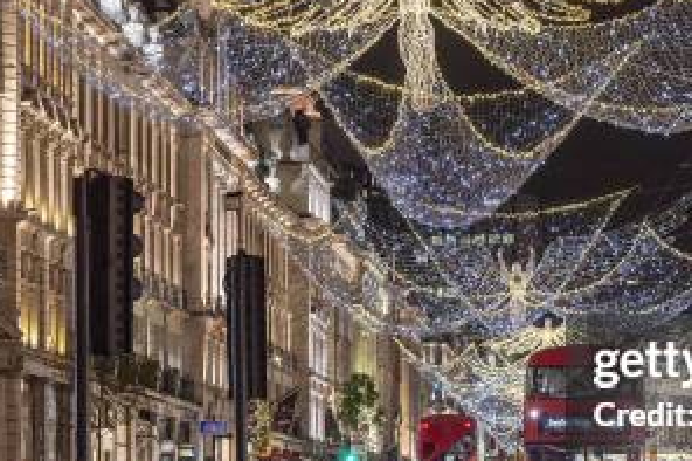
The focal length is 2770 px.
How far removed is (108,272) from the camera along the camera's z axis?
1900 centimetres

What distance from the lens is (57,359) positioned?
3135 inches

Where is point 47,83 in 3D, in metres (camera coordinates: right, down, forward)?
(-8.54, -4.22, 79.69)

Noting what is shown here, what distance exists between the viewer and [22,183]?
74825 mm

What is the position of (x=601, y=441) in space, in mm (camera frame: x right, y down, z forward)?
(5687, 4676, 61387)

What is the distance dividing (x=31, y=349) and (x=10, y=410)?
2.58 meters

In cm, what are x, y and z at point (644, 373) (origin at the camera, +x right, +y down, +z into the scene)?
(703, 337, 6519)

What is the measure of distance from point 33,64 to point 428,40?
163 ft

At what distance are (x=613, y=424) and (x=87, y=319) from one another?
143 ft

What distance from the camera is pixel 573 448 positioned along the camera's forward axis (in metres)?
61.8

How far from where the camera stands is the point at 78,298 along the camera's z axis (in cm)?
1909

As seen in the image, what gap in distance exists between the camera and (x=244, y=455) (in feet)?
80.3

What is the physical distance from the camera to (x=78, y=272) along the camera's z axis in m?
19.0

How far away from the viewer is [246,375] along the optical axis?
24.1m

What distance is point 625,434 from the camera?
6118 cm
